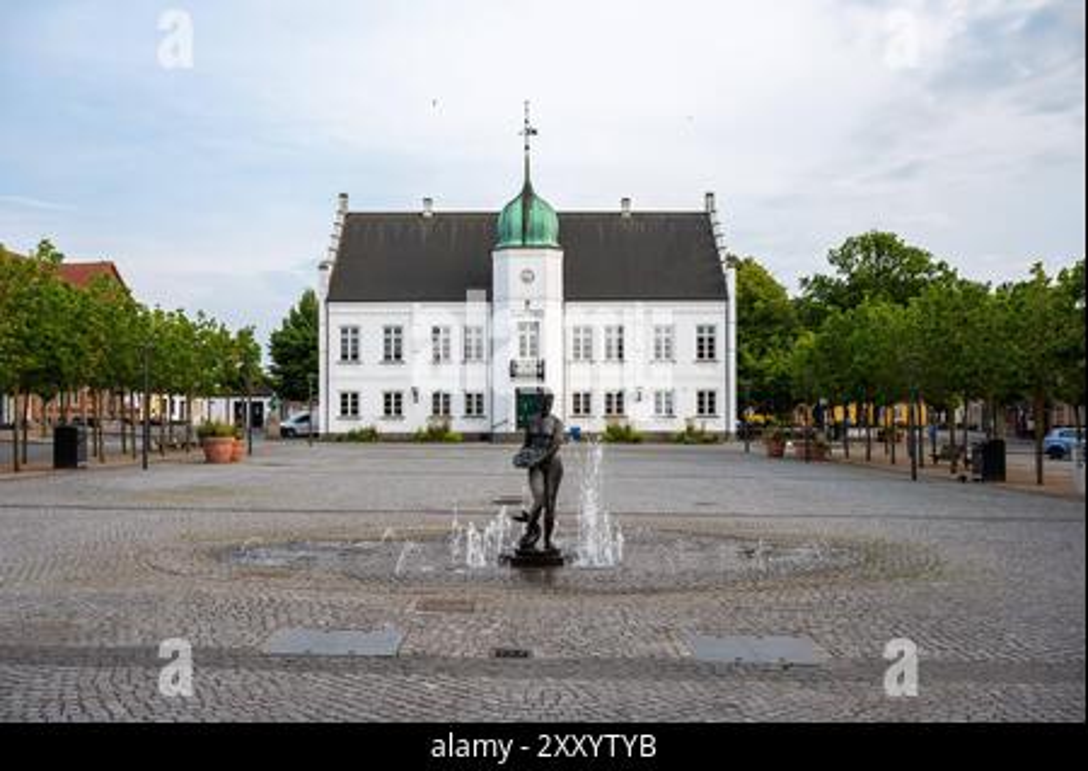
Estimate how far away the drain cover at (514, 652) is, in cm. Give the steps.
Edges: (492, 653), (531, 653)
Actual span ≈ 28.3 cm
Span in the image = 531 - 492 = 39 px
Focal length ≈ 1280 px
Depth = focal length × actual span / span in the image = 1280 × 28.3 / 39 = 928.8 cm
